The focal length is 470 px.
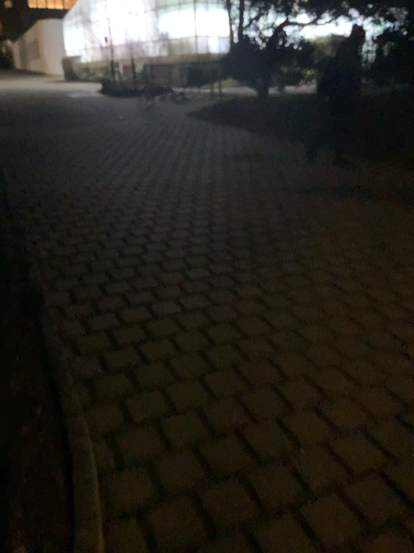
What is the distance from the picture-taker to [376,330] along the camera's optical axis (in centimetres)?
277

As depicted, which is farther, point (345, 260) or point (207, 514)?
point (345, 260)

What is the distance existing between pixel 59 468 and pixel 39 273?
73.1 inches

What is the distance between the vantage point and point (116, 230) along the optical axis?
4.22 m

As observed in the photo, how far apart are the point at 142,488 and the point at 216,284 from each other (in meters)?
1.71

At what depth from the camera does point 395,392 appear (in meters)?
2.27

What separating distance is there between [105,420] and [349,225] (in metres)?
3.19

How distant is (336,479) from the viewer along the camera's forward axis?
180 cm

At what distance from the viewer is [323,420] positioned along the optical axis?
2093 millimetres

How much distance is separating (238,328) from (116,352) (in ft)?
2.35

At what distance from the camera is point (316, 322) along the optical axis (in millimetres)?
2848

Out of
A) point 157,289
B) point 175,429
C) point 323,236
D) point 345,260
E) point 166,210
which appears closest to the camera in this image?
point 175,429

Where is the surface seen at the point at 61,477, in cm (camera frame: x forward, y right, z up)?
(172, -52, -72)

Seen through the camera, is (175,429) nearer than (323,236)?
Yes

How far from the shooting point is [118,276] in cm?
336

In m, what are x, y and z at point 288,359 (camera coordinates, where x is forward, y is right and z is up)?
(2.50, 0.43, -0.43)

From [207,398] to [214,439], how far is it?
0.26 metres

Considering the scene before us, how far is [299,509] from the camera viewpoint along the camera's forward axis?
5.52 ft

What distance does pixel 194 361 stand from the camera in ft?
8.09

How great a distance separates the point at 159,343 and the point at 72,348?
1.52 feet

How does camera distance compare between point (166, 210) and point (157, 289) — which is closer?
point (157, 289)

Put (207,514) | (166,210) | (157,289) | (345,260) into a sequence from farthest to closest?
(166,210) > (345,260) > (157,289) > (207,514)

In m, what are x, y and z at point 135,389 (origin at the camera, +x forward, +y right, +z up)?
(2.24, -0.33, -0.53)
